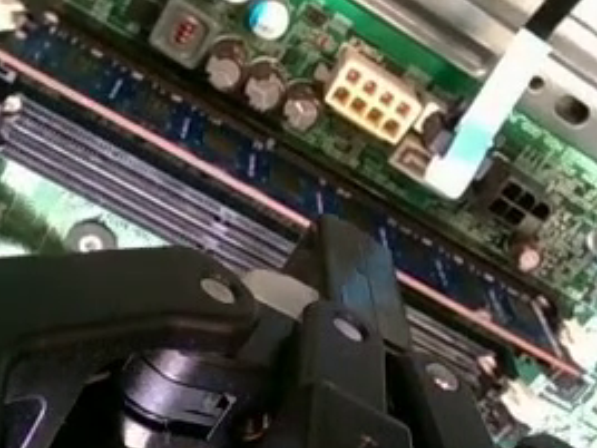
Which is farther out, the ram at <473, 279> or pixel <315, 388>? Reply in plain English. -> The ram at <473, 279>, it's more distant.
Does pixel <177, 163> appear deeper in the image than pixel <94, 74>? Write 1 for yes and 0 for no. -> 1
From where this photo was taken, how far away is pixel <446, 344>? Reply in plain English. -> Somewhere near 21.9 centimetres.
